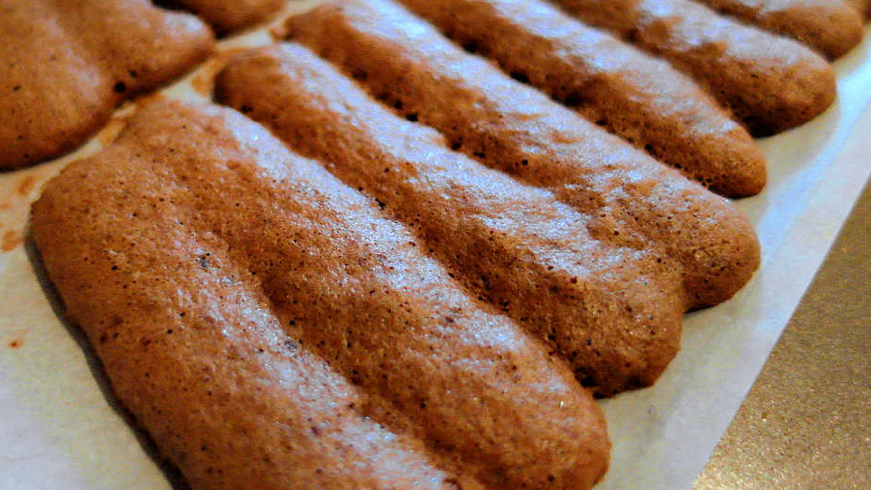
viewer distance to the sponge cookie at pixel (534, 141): 16.1 cm.
